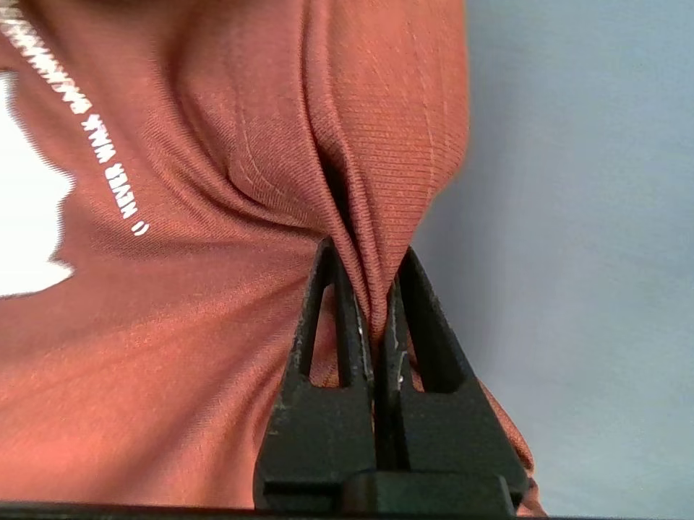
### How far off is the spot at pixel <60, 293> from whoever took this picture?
6.8 in.

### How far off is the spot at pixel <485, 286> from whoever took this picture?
7.1 in.

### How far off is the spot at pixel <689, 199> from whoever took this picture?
7.1 in.

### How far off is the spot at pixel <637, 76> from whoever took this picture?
6.8 in.

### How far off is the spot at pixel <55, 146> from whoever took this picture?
6.5 in.

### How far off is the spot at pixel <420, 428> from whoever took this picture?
3.0 in.

